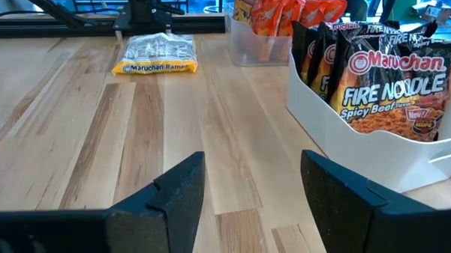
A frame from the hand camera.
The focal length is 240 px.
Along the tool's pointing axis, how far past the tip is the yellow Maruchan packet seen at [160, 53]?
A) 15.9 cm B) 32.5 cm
B)
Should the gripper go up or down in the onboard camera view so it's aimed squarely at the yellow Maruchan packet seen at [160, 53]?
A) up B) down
A)
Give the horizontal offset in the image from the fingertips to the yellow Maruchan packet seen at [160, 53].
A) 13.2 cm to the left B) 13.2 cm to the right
A)
